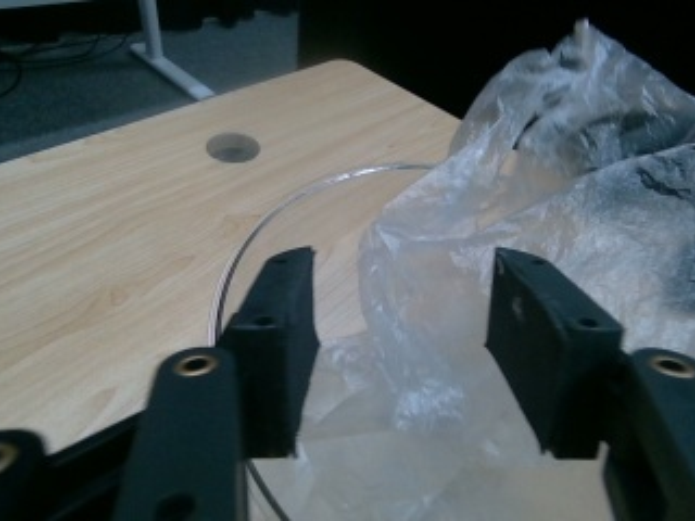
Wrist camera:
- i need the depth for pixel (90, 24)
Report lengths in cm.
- around 191.8 centimeters
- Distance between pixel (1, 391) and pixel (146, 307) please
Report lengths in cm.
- around 8.9 centimeters
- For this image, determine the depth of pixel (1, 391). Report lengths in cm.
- around 26.1 centimeters
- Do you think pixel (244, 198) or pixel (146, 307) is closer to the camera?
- pixel (146, 307)
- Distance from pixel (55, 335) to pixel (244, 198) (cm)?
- around 17.5 centimeters
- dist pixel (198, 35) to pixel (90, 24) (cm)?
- around 42.5 centimeters
